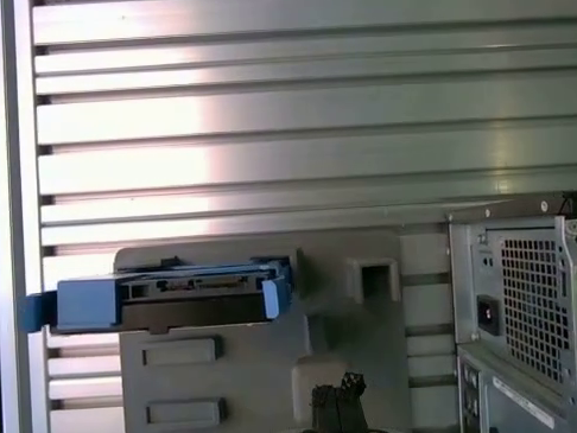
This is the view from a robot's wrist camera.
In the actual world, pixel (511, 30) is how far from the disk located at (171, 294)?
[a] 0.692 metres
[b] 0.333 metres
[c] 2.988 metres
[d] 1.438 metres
b
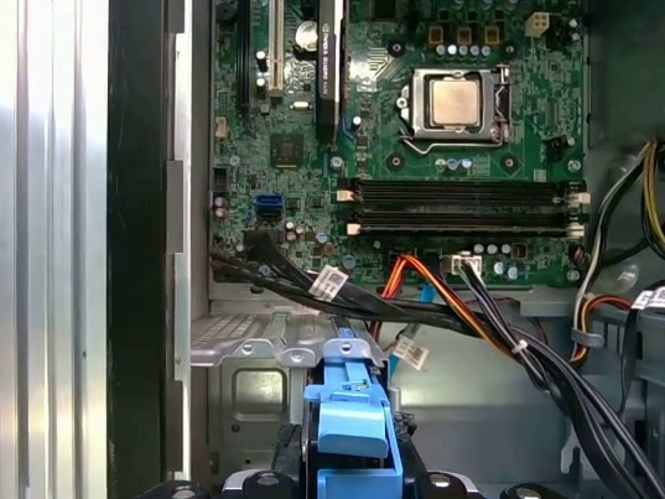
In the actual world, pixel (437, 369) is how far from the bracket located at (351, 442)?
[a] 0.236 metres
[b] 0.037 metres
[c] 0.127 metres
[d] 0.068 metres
a
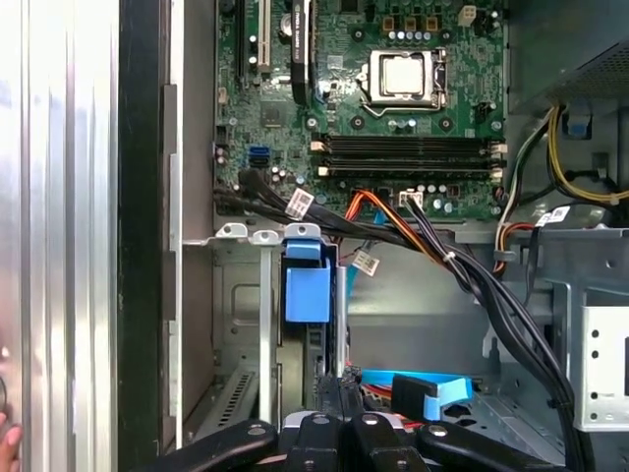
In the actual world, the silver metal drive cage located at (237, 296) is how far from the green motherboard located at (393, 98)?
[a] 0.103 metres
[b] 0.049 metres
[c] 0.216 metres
c
